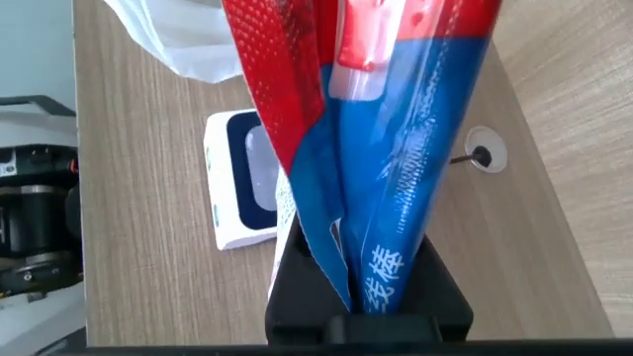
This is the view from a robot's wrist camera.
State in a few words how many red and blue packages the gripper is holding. One package
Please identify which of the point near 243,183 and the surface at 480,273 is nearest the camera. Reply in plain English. Depth-wise, of the point near 243,183 and the surface at 480,273, the nearer is the point near 243,183.
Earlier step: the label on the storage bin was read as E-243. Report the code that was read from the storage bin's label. E-243
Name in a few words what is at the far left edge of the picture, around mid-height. Black robotic machinery
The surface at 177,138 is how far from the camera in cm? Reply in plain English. In camera coordinates, the surface at 177,138 has a depth of 27.1cm.
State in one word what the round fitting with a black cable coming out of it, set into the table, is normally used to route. Cables
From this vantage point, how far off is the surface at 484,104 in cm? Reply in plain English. The surface at 484,104 has a depth from the camera of 40.2cm.
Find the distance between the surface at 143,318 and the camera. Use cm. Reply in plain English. The surface at 143,318 has a depth from the camera of 22.5cm.
